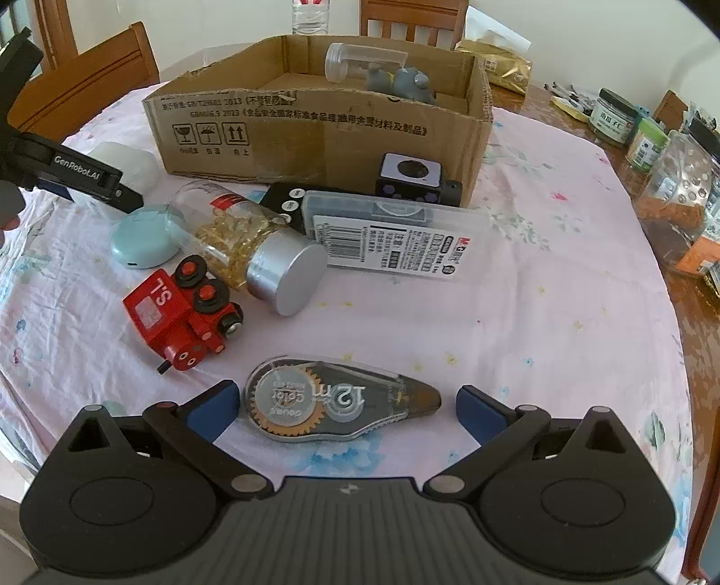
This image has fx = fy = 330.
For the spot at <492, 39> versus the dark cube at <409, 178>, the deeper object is the spot at <492, 39>.
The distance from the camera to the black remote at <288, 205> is 20.8 centimeters.
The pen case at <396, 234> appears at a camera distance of 15.3 centimeters.
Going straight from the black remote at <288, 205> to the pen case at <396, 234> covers 8.8 centimeters.
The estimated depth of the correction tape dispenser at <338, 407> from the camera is 13.7 centimeters.
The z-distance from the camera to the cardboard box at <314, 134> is 18.7 centimeters.
